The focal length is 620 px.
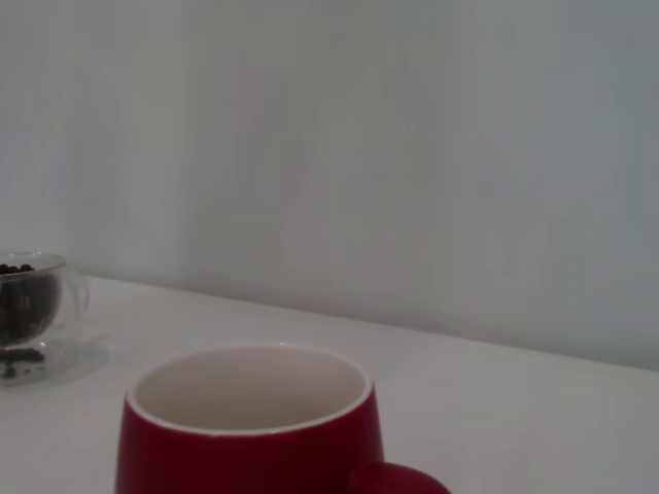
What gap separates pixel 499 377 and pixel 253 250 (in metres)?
0.270

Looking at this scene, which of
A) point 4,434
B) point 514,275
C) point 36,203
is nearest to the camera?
point 4,434

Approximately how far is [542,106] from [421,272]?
17.0 centimetres

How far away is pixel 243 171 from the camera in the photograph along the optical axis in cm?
60.3

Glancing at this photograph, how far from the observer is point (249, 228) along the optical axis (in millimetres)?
615

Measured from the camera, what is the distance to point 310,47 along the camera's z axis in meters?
0.545

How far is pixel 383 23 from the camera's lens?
1.686 ft

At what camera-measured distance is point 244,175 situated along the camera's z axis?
60.3 centimetres

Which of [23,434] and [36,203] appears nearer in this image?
[23,434]

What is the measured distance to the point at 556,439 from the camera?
0.382 meters

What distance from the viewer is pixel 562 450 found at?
370mm

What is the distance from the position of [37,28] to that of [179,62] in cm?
18.4

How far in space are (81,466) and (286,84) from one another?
35.9 cm

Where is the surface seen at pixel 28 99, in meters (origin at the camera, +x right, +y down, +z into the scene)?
(-0.338, -0.164, 0.691)

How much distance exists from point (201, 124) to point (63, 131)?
0.587 ft

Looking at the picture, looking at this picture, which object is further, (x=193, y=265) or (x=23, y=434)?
(x=193, y=265)

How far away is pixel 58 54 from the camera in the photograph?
66.0cm

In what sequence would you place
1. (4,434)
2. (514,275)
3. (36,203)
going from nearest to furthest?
(4,434), (514,275), (36,203)

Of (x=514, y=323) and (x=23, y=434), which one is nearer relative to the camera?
(x=23, y=434)

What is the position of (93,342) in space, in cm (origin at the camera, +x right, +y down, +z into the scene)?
(-20.1, 7.7, 51.9)

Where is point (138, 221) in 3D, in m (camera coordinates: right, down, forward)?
(-0.211, -0.028, 0.667)

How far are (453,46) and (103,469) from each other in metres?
0.389

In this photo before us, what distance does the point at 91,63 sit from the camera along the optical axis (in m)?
0.646
